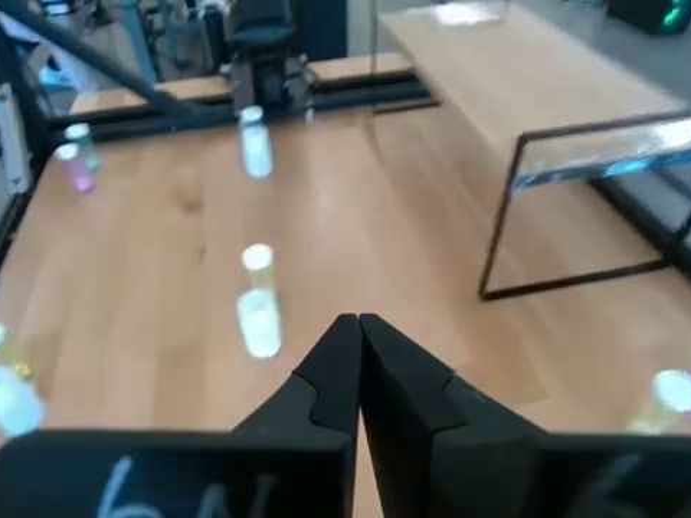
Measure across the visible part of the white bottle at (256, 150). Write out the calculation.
True span ≈ 10.0 cm
Opposite edges: (251, 106), (260, 178)
Span in the image = √((260 - 251)² + (178 - 106)²) = 73 px
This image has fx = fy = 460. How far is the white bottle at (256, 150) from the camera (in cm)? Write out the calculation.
Depth = focal length × true span / span in the image = 460 × 10.0 / 73 = 63.0 cm
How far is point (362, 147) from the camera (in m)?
0.67
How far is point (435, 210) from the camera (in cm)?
56.0
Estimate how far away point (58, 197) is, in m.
0.63
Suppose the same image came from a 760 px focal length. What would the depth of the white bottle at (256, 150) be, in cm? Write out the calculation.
Depth = focal length × true span / span in the image = 760 × 10.0 / 73 = 104.1 cm
